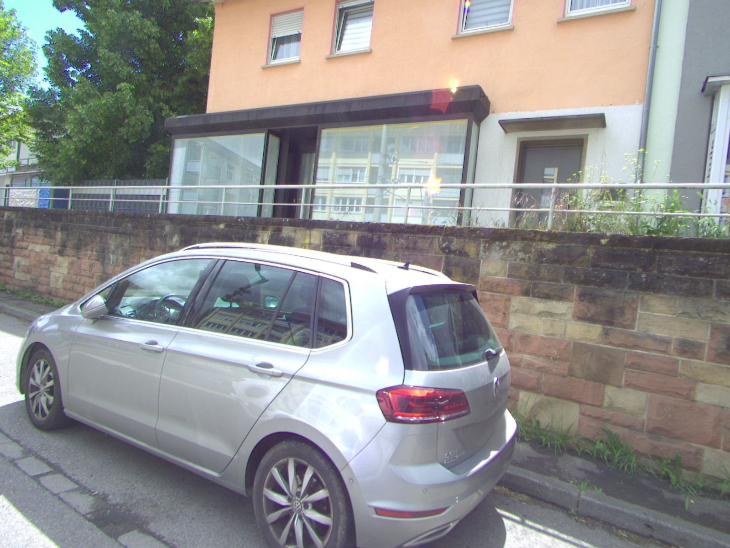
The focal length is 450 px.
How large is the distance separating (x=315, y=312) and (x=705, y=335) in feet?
10.1

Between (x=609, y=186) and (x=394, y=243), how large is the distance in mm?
2159

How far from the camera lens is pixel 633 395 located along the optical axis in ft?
11.8

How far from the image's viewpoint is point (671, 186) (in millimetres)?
3619

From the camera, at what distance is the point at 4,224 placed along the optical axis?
1088 cm

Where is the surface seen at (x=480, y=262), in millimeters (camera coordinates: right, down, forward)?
(1143, -107, 4377)

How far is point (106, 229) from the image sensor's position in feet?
27.2

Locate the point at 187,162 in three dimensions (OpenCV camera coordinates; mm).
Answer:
(-4631, -2793, 12152)

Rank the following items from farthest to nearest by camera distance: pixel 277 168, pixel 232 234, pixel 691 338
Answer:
pixel 277 168, pixel 232 234, pixel 691 338

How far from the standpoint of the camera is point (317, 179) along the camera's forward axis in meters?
9.92

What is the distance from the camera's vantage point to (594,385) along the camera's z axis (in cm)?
377

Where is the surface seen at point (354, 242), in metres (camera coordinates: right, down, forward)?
(-0.11, -0.35, 5.28)

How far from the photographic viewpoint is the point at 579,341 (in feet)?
12.6

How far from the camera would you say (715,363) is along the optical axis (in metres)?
3.31

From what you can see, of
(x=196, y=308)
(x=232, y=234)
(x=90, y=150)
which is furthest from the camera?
(x=90, y=150)

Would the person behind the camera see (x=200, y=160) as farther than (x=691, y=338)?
Yes

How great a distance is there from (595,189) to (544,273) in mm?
862

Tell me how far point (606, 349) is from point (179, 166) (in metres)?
11.6

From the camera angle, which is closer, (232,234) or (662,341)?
(662,341)

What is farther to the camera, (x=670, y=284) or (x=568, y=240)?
(x=568, y=240)

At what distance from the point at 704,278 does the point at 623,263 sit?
58 cm

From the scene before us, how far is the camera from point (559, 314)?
3.95 metres

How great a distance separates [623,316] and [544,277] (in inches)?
28.2
